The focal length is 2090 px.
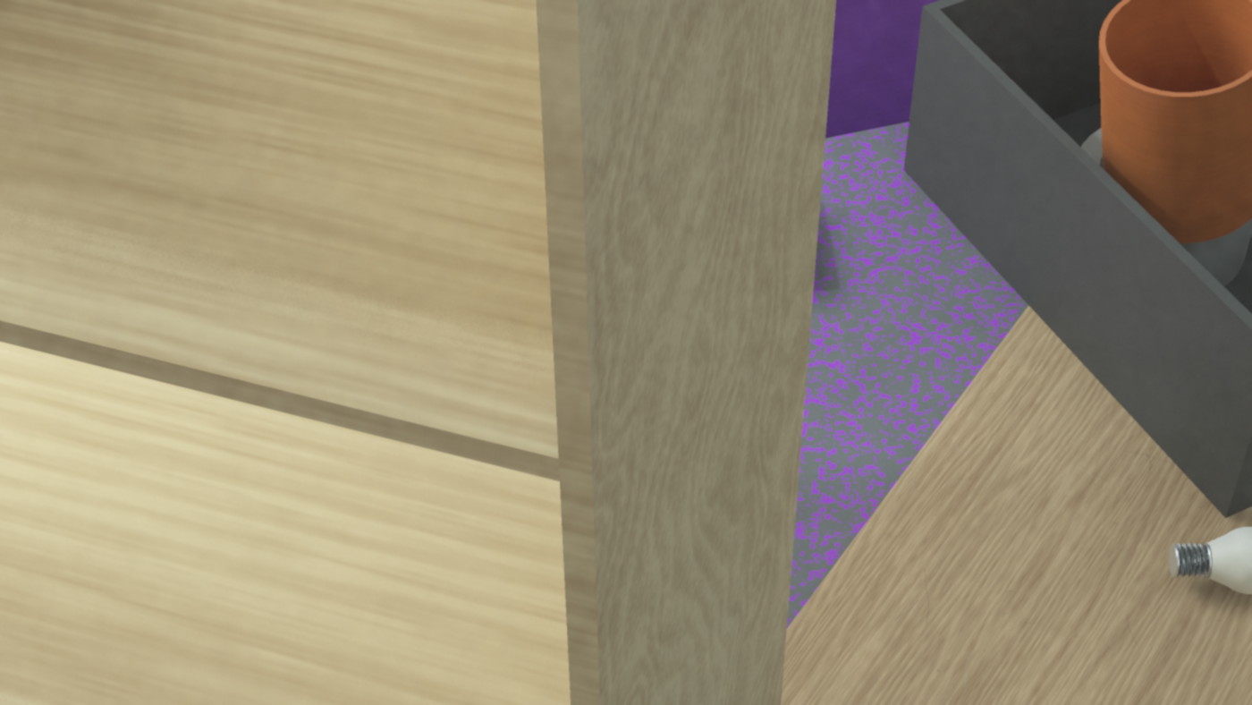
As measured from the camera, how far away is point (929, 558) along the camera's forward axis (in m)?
1.040

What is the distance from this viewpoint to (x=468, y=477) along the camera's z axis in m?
0.770

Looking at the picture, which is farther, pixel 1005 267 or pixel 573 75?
pixel 1005 267

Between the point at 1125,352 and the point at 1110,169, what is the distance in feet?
0.332

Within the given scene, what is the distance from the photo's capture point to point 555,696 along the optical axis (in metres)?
0.703

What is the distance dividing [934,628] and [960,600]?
0.85 inches

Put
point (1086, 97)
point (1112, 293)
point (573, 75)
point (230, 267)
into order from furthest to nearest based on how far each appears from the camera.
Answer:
point (1086, 97)
point (1112, 293)
point (230, 267)
point (573, 75)

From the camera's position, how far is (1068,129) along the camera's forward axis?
49.64 inches

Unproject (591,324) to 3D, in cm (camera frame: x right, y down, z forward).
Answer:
(-0.7, -0.6, 43.9)

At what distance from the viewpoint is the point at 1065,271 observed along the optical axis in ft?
3.656

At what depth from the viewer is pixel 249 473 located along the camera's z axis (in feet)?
2.534

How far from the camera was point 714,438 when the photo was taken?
2.002 ft

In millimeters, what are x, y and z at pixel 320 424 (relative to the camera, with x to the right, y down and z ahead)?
(-115, 27, 789)

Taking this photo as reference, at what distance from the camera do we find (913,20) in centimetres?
145.0

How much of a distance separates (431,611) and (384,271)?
241mm

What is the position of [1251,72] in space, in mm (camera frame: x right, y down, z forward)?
(310, -138, 1035)

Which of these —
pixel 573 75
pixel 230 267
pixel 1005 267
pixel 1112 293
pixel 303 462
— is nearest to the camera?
pixel 573 75

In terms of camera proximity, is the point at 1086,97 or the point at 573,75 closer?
the point at 573,75

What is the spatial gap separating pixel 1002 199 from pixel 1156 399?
0.477 ft

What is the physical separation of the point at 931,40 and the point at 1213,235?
187 millimetres

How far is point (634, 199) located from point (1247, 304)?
785 millimetres

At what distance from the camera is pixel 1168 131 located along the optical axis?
105.5 cm

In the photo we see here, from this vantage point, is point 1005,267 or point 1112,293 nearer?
point 1112,293
